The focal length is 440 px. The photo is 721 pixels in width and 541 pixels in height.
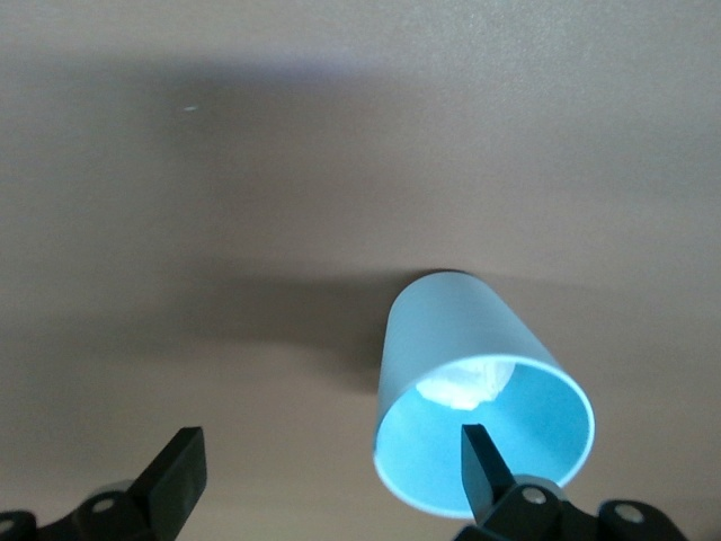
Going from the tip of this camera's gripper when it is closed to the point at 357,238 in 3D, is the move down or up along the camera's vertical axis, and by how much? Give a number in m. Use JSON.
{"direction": "up", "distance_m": 0.075}

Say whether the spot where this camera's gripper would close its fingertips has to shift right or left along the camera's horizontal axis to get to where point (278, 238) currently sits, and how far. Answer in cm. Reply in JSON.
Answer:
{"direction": "left", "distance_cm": 2.8}

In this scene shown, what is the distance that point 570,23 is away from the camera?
6.36 inches

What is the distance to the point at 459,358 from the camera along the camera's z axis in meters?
0.139

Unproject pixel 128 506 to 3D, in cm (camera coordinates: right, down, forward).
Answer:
(-5.6, 5.6, 10.4)

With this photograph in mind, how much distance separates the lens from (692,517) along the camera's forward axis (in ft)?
0.946

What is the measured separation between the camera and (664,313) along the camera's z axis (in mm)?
218

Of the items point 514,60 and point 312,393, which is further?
point 312,393

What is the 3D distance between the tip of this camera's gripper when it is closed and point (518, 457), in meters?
0.075

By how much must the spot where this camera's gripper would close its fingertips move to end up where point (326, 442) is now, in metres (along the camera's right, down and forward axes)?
(-0.011, 0.042, 0.096)

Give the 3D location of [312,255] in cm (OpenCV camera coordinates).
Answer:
(-2.4, -0.8, 20.5)

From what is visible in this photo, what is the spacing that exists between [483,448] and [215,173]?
0.491 ft

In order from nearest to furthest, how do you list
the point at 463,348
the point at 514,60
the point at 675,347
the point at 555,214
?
the point at 463,348 → the point at 514,60 → the point at 555,214 → the point at 675,347

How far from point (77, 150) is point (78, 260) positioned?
0.054 meters

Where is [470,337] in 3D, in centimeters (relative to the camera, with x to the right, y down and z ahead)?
(3.7, 2.2, 15.0)

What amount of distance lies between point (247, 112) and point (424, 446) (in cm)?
15.9

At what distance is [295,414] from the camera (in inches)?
9.81

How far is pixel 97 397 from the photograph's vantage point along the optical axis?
24.5cm

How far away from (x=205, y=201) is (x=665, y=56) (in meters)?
0.195

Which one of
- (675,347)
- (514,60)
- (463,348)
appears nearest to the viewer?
(463,348)

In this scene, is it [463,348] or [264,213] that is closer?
[463,348]

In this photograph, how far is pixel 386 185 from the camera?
19.0cm

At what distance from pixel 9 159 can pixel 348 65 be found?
0.151 metres

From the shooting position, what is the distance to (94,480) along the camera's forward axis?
0.907ft

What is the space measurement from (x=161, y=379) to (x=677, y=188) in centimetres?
27.1

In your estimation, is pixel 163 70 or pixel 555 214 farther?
pixel 555 214

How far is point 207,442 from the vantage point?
0.853 ft
